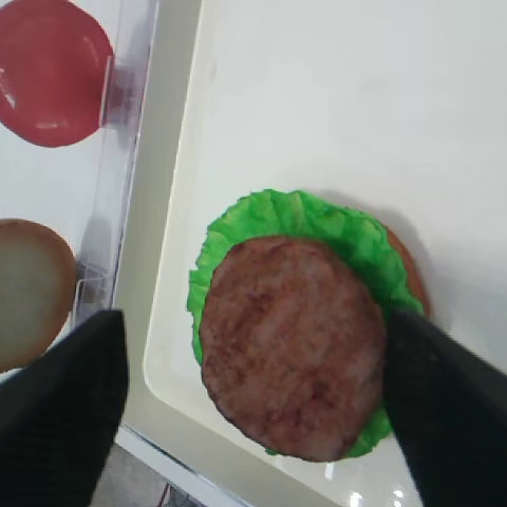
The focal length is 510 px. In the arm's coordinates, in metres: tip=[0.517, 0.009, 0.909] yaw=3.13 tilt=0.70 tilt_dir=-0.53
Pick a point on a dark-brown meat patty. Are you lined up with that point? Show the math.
Dark-brown meat patty: at (292, 330)
Spot straight below the gripper: (400, 291)
Offset right in the picture ≈ -0.032 m
Offset up in the picture ≈ -0.015 m
Picture right, in the arm's axes = (cos(yaw), sin(yaw)) = (cos(3.13), sin(3.13)) = (-1.000, 0.012)
Picture up, in the arm's axes = (-sin(yaw), cos(yaw)) = (-0.012, -1.000)
Move = offset right × picture right + offset up × picture up = -0.032 × (-1.000, 0.012) + (-0.015) × (-0.012, -1.000) = (0.032, 0.015) m
New position = tip + move = (0.517, 0.009) + (0.032, 0.015) = (0.549, 0.024) m
Length of the move = √(0.032² + 0.015²) = 0.035 m
Lined up (within 0.02 m)? 0.035 ≥ 0.02, so no
